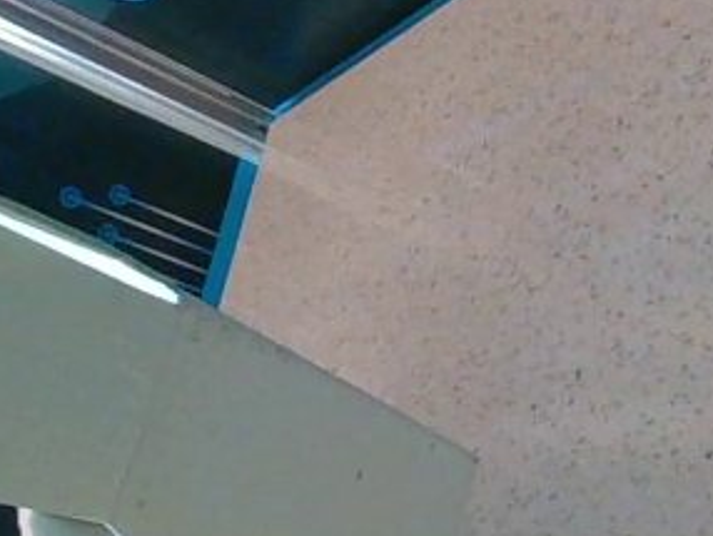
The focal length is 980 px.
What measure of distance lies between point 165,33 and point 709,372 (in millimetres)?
598

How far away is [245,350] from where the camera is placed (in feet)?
0.563

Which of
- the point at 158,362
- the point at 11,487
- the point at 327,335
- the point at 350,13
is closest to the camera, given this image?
the point at 11,487

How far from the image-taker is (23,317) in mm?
130

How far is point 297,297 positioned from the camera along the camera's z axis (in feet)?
2.240

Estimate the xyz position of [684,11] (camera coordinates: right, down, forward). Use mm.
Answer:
(141, -110, 449)

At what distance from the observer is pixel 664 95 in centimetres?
43.7

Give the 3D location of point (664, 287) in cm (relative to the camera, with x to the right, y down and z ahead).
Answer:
(12.0, 0.9, 39.1)

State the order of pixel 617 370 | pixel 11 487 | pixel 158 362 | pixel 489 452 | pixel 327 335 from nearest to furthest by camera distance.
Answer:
pixel 11 487, pixel 158 362, pixel 617 370, pixel 489 452, pixel 327 335

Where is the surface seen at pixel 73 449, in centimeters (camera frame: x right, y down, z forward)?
(-4.2, 2.7, 14.0)

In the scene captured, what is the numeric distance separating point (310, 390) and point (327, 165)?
53.5 cm

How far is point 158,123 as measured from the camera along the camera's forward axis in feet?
2.912

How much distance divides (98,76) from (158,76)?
51mm

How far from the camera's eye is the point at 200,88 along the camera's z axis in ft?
2.879

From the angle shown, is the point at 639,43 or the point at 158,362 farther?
the point at 639,43

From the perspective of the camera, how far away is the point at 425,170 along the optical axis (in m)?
0.595

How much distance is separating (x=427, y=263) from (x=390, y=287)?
0.114 feet

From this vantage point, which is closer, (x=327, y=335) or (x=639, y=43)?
(x=639, y=43)

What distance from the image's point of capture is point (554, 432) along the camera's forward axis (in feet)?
1.345

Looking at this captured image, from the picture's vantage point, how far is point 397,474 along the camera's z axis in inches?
8.99

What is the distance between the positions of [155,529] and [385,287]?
0.430 metres

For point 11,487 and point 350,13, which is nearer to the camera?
point 11,487

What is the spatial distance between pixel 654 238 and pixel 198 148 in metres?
0.572
